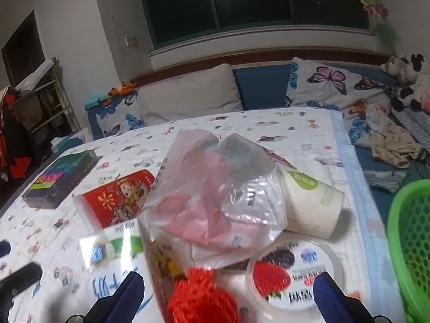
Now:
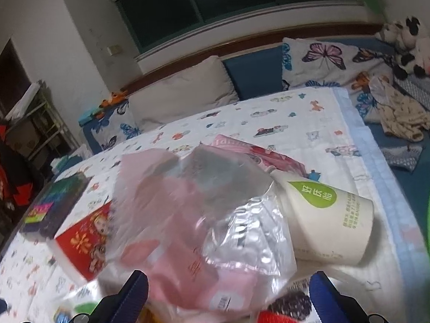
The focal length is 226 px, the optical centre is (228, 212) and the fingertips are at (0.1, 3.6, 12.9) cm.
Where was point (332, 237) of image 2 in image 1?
[313, 211]
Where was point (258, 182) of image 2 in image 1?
[266, 165]
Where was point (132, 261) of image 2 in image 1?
[164, 210]
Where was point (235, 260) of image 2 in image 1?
[246, 214]
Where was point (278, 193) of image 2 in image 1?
[278, 176]
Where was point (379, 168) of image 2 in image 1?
[355, 177]
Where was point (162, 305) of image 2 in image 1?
[182, 248]
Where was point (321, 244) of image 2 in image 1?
[304, 214]
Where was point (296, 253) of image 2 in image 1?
[287, 215]
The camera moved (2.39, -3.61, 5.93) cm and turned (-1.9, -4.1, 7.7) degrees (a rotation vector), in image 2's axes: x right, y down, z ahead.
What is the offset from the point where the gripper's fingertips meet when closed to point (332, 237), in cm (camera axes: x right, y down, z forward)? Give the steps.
In image 1: (313, 211)
Lens distortion: too large to triangulate
Estimated depth ≈ 13.8 cm
Right of the camera ≈ 6.9 cm
Down from the camera ≈ 1.7 cm
From the fingertips = (right, down, depth) - fingertips = (6.9, 1.7, 13.8) - (0.1, 3.6, 12.9) = (6.8, -1.9, 0.9) cm
Would closing now pinch that exact spot? no
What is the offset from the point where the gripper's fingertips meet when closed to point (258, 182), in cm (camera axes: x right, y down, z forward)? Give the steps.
In image 1: (266, 165)
Lens distortion: too large to triangulate
Estimated depth ≈ 13.5 cm
Right of the camera = (x - centre x) · depth / focal length = (258 - 228) · 13.5 / 226 = 1.8 cm
Down from the camera = (y - centre y) · depth / focal length = (182 - 212) · 13.5 / 226 = -1.8 cm
From the fingertips = (right, down, depth) - fingertips = (1.8, -1.8, 13.5) - (0.1, 3.6, 12.9) = (1.7, -5.4, 0.6) cm
Would closing now pinch that exact spot? no
